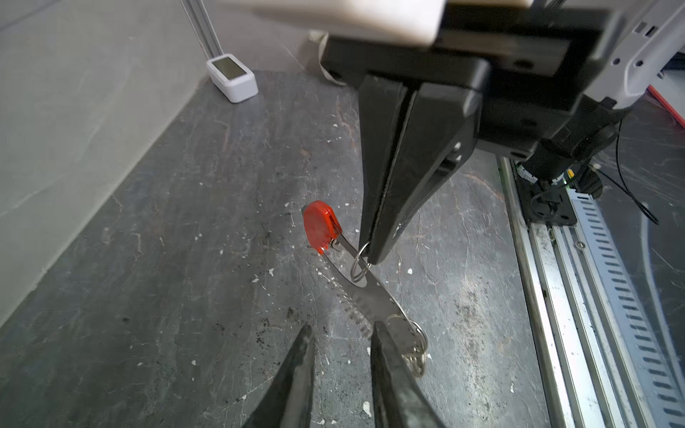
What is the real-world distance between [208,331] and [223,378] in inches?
2.34

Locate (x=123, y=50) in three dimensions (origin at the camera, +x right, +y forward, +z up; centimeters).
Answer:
(-42.9, 46.9, 27.8)

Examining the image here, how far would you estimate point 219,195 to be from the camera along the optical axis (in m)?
0.437

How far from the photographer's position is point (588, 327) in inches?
11.69

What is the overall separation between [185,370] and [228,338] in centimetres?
5.6

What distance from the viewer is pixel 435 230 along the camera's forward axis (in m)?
0.377

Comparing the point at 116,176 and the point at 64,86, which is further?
the point at 116,176

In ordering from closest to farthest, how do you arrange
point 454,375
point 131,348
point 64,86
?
point 454,375
point 131,348
point 64,86

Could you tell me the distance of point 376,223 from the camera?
0.112 metres

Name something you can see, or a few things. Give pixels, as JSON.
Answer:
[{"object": "keyring", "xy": [361, 298]}]

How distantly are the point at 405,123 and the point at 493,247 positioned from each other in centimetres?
34.5

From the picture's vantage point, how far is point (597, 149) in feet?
1.036

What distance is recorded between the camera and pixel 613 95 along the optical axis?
0.274 metres

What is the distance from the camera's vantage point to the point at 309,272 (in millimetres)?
352

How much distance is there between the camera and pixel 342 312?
321 mm

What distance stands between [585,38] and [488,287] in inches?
12.80

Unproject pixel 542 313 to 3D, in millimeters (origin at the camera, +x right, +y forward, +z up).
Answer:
(257, 308, -133)

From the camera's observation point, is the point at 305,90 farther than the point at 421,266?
Yes
